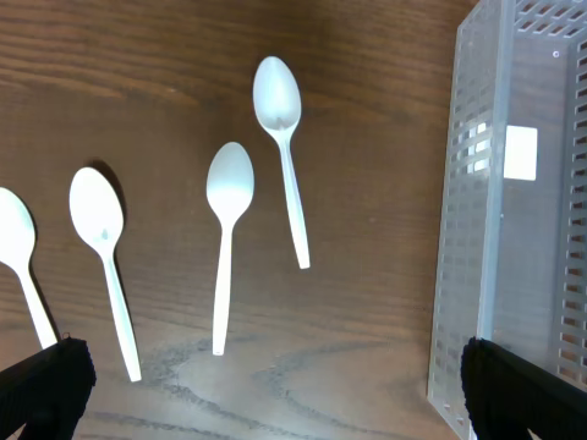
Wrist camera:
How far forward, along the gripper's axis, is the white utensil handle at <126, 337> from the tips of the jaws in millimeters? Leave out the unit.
166
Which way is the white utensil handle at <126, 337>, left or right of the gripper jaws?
left
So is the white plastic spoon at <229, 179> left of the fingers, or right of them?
left
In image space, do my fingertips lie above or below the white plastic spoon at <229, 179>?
below
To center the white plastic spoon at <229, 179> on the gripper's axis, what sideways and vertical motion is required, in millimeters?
34 left, 37 down
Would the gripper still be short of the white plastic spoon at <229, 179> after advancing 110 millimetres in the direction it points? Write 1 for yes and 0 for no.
1
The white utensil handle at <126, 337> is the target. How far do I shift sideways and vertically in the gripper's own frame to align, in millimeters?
113 left, 146 down
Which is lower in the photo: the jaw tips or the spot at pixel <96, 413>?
the spot at pixel <96, 413>
